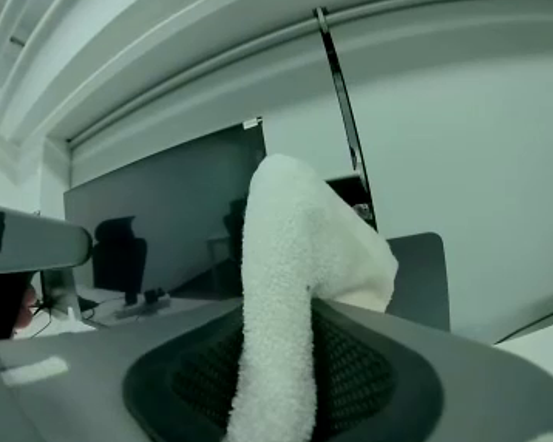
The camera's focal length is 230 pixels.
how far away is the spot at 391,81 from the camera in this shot The depth is 482mm.
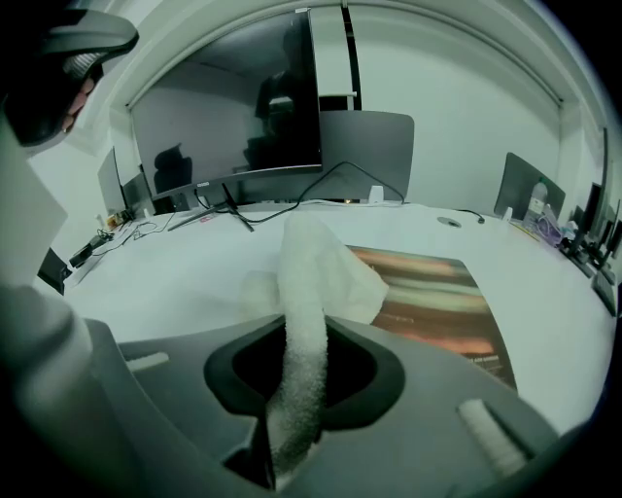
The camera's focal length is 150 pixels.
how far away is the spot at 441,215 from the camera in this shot The depth is 304mm.
